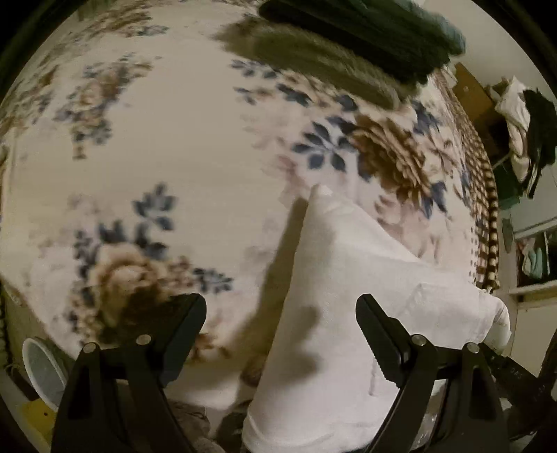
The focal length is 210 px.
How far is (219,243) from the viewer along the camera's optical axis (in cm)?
19.3

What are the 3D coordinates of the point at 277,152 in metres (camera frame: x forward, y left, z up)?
(0.221, 0.002, 0.092)

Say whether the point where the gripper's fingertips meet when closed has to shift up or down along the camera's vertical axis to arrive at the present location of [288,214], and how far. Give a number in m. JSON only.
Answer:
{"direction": "up", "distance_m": 0.055}

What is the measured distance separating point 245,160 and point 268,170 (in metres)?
0.03

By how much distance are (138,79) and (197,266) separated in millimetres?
315

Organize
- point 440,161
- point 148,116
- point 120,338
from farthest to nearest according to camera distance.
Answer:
point 440,161 > point 148,116 > point 120,338

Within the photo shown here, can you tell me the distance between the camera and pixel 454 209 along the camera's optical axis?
0.27 meters

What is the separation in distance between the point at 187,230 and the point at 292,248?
4.09 inches

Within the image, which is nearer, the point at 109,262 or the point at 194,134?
the point at 109,262

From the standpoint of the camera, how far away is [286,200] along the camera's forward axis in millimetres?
212

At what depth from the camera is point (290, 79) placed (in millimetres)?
253

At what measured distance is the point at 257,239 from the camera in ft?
0.66

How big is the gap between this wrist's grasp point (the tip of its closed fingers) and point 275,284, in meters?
0.07

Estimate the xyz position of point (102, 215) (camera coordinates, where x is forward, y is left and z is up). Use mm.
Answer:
(164, 188, 22)

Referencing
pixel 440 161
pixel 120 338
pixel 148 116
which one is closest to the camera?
pixel 120 338

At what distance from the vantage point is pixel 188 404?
0.15 metres

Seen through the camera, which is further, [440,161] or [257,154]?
[440,161]

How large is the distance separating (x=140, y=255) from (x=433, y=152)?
460mm

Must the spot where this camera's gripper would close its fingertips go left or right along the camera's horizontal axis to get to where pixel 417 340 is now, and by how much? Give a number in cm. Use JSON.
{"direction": "right", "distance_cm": 6.0}

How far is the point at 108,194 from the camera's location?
6.65 inches

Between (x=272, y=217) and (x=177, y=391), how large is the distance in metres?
0.21

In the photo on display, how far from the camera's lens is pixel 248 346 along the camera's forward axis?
0.598 ft

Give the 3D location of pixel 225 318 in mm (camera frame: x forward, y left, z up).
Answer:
(181, 51, -77)

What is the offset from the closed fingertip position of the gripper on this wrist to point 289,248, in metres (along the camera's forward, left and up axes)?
(0.077, -0.010, 0.022)

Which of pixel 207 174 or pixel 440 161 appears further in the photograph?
pixel 440 161

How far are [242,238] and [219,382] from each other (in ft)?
0.49

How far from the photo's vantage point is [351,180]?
9.08 inches
